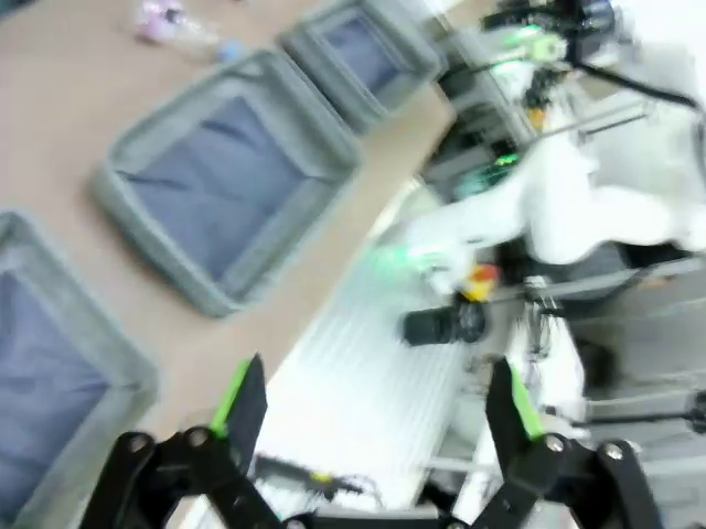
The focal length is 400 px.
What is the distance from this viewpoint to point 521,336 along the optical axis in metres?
1.05

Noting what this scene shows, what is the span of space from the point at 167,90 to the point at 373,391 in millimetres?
649

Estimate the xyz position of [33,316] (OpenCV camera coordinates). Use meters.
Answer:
(-0.313, 0.045, 0.294)

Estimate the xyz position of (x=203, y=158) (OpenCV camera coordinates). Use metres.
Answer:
(-0.188, -0.136, 0.452)

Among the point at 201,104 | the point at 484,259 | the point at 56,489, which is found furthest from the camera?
the point at 484,259

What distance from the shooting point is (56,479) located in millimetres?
268

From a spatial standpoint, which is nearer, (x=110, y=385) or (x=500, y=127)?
(x=110, y=385)

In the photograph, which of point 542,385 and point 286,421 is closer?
point 286,421

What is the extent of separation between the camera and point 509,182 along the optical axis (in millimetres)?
758

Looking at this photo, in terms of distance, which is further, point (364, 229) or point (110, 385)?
point (364, 229)

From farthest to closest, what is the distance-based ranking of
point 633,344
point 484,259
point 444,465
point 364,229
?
point 633,344 → point 484,259 → point 444,465 → point 364,229

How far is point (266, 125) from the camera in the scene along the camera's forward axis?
1.702 ft

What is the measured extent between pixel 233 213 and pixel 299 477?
0.43 metres

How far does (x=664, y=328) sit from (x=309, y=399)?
275.3cm

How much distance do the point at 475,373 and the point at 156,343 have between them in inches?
34.61

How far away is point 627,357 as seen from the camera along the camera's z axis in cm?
238.8

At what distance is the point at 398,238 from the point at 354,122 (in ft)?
1.13

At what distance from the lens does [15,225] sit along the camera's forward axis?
10.20 inches

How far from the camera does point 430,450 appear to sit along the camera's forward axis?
0.88m

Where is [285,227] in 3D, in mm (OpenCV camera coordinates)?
(-95, -56, 518)

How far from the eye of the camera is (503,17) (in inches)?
15.78

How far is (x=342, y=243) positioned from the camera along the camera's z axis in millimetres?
591

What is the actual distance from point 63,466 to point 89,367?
10.8 cm
